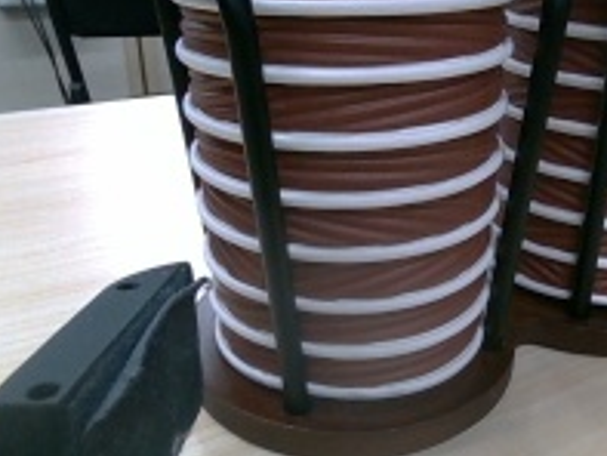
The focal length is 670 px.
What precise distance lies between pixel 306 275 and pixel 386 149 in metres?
0.039

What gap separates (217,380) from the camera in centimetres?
19.5

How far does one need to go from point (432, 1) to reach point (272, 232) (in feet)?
0.201

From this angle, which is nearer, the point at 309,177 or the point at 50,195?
the point at 309,177

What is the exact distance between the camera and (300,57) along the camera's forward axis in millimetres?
143

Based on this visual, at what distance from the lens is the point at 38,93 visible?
4.745ft

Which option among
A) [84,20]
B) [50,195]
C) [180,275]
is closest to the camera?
[180,275]

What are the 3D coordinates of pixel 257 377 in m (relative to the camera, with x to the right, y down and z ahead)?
(-0.012, 0.042, 0.188)

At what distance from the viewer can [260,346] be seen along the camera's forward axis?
0.602 feet

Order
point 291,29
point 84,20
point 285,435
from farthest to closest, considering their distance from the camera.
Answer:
1. point 84,20
2. point 285,435
3. point 291,29

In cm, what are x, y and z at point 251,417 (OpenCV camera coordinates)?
(-1.4, 5.2, 18.2)

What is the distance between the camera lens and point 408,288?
0.547 feet

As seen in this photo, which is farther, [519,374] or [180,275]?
[519,374]

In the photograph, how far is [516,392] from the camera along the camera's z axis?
19.9cm

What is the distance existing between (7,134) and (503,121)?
0.356 metres

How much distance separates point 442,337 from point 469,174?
0.045m

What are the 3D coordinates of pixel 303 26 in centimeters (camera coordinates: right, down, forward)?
(0.1, -4.1, 14.0)

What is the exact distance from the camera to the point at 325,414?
0.586 feet

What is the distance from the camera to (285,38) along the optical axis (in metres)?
0.141

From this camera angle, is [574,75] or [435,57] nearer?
[435,57]

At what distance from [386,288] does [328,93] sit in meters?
0.051

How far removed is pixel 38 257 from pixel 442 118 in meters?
0.203

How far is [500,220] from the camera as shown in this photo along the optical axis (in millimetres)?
188
